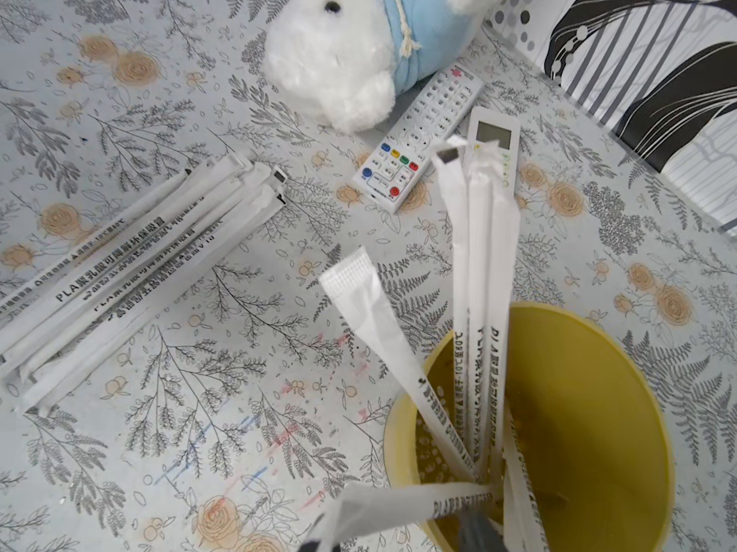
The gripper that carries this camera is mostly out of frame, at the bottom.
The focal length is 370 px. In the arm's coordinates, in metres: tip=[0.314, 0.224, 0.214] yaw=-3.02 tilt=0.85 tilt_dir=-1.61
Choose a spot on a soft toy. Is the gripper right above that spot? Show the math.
Soft toy: pixel (352, 42)
Where the gripper would land: (401, 531)
Error right in the picture ~ -0.025 m
Error up in the picture ~ 0.310 m
Picture right, in the arm's axes = (cos(yaw), sin(yaw)) = (cos(-3.02), sin(-3.02)) = (-0.993, -0.121)
Picture up, in the arm's axes = (-sin(yaw), cos(yaw)) = (0.121, -0.993)
Move = error right * picture right + error up * picture up = -0.025 * (-0.993, -0.121) + 0.310 * (0.121, -0.993) = (0.062, -0.305) m
New position = tip + move = (0.314, 0.224) + (0.062, -0.305) = (0.376, -0.081) m
Length of the move = sqrt(0.062**2 + (-0.305)**2) = 0.311 m
Lined up (within 0.02 m)? 0.311 >= 0.02, so no
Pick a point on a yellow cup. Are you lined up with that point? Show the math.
Yellow cup: pixel (595, 446)
Where the gripper would land: (401, 531)
Error right in the picture ~ 0.115 m
Error up in the picture ~ 0.027 m
Picture right, in the arm's axes = (cos(yaw), sin(yaw)) = (cos(-3.02), sin(-3.02)) = (-0.993, -0.121)
Picture up, in the arm's axes = (-sin(yaw), cos(yaw)) = (0.121, -0.993)
Move = error right * picture right + error up * picture up = 0.115 * (-0.993, -0.121) + 0.027 * (0.121, -0.993) = (-0.111, -0.041) m
New position = tip + move = (0.314, 0.224) + (-0.111, -0.041) = (0.203, 0.183) m
Length of the move = sqrt((-0.111)**2 + (-0.041)**2) = 0.118 m
Lined up (within 0.02 m)? 0.118 >= 0.02, so no
